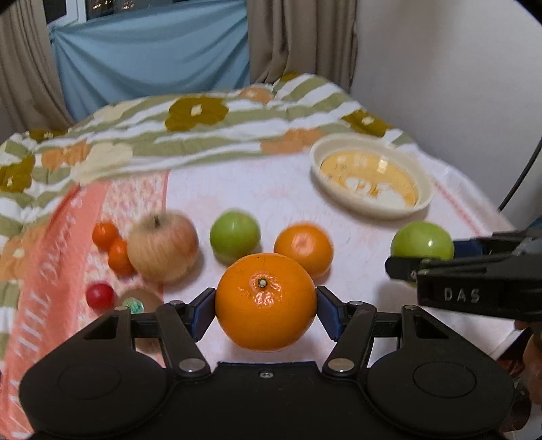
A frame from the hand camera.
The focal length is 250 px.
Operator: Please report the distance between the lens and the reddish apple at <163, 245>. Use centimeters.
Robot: 20.9 cm
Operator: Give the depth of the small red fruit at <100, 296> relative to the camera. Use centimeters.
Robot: 20.8 cm
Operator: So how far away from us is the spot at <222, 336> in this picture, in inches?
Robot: 8.4 in
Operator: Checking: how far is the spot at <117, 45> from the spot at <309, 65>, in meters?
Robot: 1.102 m
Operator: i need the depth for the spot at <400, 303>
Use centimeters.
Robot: 23.3 cm
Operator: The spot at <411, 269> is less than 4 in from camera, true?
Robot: no
